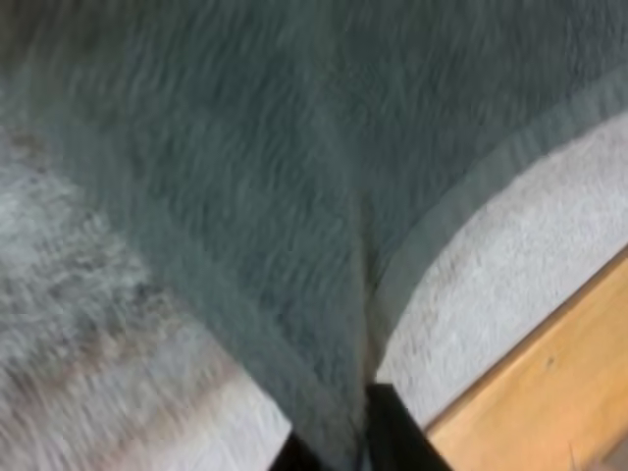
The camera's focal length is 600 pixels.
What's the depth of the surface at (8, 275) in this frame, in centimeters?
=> 11.4 cm
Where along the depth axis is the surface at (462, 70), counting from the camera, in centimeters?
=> 12.5 cm
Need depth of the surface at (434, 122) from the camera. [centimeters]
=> 12.7 cm
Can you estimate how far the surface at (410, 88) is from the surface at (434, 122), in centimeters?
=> 1.0 cm
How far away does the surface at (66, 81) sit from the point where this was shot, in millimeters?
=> 84 mm
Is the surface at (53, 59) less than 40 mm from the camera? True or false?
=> false
